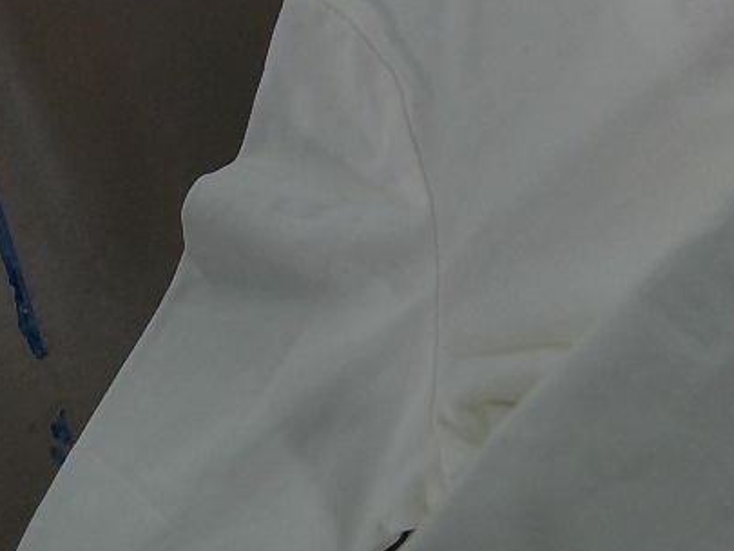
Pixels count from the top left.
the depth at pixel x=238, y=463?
It's roughly 34.2 cm from the lens.

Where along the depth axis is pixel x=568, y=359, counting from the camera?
The depth is 21.7 cm.

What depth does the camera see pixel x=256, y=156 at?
Around 34.7 cm.

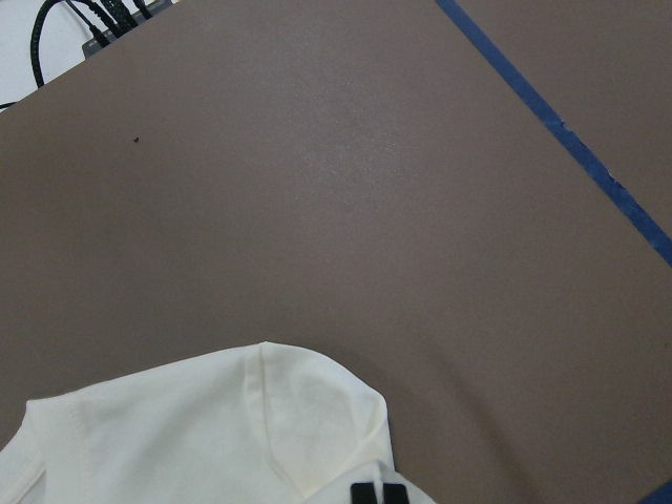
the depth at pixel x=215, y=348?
It's roughly 27.1 cm from the lens.

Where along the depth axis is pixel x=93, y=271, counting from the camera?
The depth is 29.2 cm.

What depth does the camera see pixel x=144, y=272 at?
Around 28.8 cm.

